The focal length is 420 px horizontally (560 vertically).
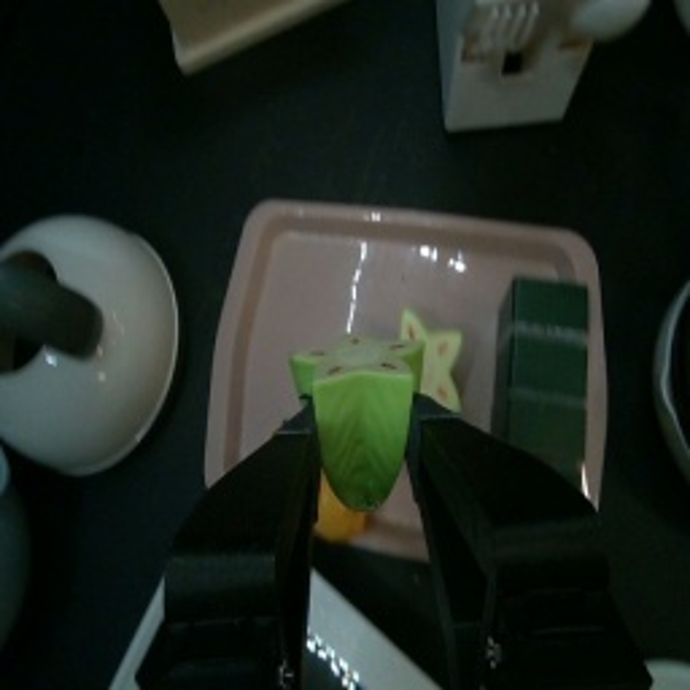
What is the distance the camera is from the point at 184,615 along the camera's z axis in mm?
69

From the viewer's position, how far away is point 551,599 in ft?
0.233

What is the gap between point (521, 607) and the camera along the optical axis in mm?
71

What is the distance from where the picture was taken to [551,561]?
0.233 feet

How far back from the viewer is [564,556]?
7.1cm

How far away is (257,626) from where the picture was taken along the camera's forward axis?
0.070 metres

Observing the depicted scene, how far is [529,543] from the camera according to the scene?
0.235ft

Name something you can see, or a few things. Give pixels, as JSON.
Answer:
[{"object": "white lidded pot", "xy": [82, 338]}, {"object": "dark green block", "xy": [548, 351]}, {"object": "pink tray", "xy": [297, 257]}, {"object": "yellow star slice", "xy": [424, 351]}]

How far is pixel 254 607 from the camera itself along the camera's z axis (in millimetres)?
70
